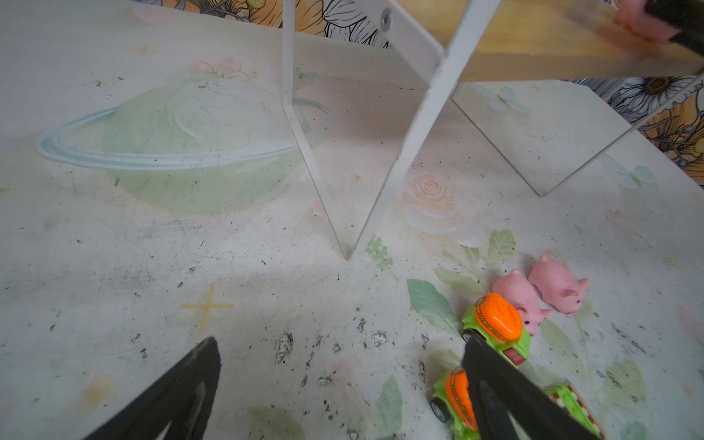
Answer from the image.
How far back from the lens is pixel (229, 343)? 16.5 centimeters
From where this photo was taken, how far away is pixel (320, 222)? 23.0 centimeters
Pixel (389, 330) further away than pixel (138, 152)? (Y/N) N
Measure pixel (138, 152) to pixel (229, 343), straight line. 18.6 centimeters
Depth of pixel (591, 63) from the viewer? 12.9 centimeters
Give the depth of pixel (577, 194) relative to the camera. 34.6 centimeters
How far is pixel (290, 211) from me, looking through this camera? 23.0 centimeters
